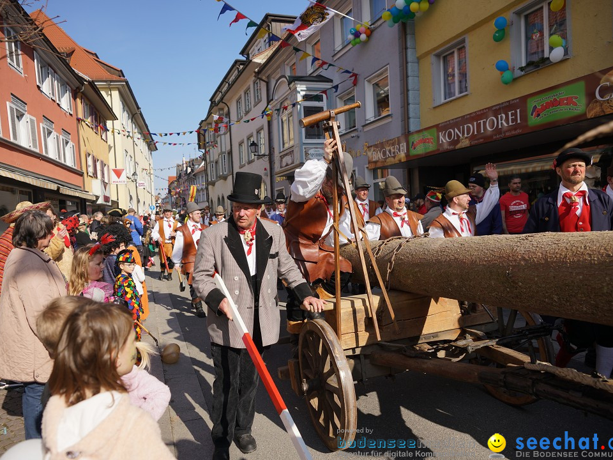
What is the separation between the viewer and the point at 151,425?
1.44 m

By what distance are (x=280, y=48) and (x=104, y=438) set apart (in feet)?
66.3

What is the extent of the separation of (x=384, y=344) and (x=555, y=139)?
7.29 m

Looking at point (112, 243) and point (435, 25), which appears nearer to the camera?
point (112, 243)

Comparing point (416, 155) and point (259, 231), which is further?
point (416, 155)

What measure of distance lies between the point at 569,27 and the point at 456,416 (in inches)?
320

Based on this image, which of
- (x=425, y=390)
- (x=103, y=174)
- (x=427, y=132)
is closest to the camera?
(x=425, y=390)

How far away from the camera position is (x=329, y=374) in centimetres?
270

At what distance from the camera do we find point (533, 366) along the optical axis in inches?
79.7

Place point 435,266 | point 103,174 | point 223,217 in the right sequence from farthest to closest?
point 103,174 > point 223,217 > point 435,266

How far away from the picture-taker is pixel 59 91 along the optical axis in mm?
17935

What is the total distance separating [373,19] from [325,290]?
12547 mm

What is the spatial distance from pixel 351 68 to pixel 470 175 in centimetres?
638

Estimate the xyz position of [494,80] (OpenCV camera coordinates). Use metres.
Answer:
(4.29, -3.41, 9.71)

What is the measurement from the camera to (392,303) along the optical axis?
9.65 ft

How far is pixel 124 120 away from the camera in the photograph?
3295 cm

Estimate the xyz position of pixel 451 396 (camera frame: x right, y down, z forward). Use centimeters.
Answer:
(121, 139, 353)

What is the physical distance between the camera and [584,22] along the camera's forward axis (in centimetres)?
778

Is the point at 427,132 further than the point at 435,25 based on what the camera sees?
No

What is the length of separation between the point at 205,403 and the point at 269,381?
6.42 feet

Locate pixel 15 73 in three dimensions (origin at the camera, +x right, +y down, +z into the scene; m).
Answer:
(-9.26, -4.96, 12.91)

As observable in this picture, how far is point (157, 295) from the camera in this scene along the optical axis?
8.65m

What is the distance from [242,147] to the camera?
2895 centimetres
